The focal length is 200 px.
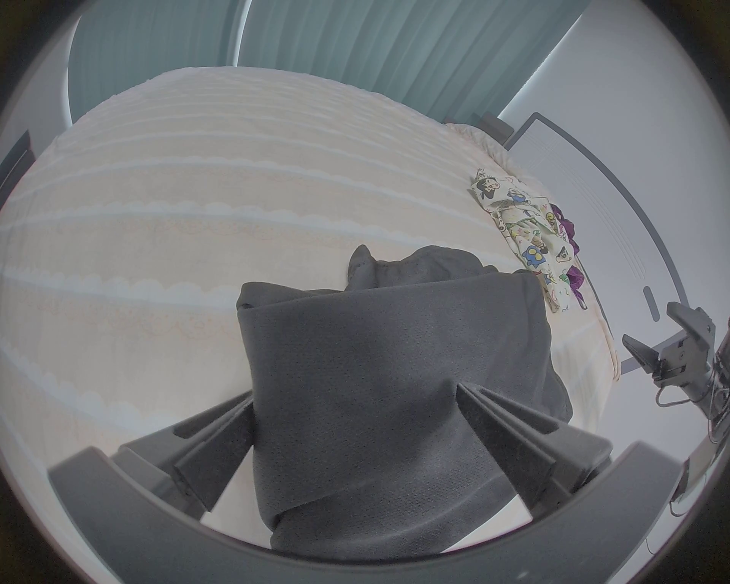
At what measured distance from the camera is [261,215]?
0.144 metres

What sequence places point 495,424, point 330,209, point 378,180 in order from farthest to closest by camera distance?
point 378,180, point 330,209, point 495,424

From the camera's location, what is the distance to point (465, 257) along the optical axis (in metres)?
0.175

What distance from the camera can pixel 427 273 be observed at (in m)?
0.157

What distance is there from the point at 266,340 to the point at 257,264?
0.220 feet

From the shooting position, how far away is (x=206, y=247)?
0.114 m

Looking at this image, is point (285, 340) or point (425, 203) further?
point (425, 203)

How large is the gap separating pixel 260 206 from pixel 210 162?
95mm

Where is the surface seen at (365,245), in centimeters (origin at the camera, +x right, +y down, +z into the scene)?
(0.1, -4.0, 16.8)

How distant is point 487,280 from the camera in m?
0.149

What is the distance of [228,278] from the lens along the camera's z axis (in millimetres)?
112

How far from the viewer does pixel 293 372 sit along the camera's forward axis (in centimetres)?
7.6

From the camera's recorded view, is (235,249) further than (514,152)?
No

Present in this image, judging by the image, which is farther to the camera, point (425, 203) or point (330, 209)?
point (425, 203)

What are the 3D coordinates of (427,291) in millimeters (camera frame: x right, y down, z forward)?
(39, -1, 120)

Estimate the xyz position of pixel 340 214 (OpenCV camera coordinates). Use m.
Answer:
(-0.023, -0.072, 0.176)

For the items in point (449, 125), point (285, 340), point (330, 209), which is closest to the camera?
point (285, 340)

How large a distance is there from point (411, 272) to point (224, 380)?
0.475 feet

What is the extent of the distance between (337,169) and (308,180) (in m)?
0.051

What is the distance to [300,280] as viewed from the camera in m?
0.131

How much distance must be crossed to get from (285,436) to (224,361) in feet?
0.179

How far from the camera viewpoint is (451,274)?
16.2 cm

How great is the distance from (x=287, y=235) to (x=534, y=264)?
1.260ft
